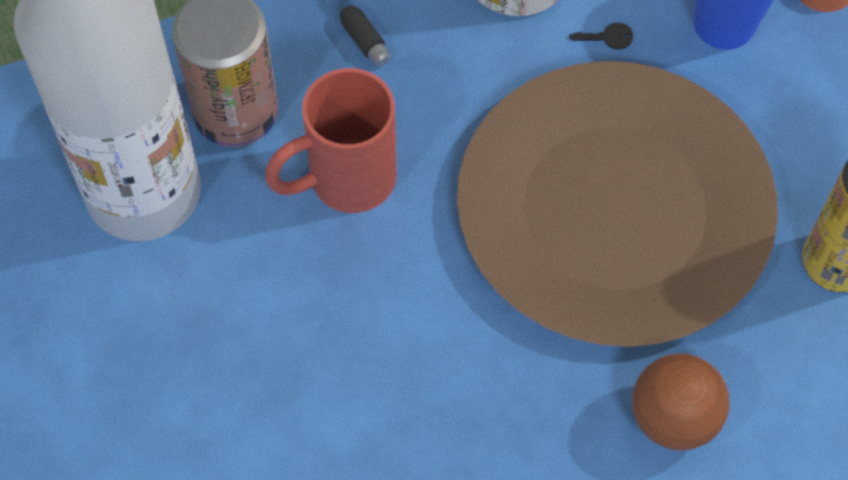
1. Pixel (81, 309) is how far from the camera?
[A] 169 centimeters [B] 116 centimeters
[B]
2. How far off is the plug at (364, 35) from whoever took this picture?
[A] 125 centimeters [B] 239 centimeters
[A]
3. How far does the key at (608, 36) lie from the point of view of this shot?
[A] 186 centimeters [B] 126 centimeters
[B]
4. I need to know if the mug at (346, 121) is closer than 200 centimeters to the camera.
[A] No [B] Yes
[B]
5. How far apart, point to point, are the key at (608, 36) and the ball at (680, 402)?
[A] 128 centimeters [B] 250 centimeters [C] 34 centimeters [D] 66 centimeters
[C]
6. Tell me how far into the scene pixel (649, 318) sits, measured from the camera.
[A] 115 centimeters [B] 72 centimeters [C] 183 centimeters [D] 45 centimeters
[A]
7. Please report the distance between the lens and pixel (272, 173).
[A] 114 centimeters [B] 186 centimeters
[A]
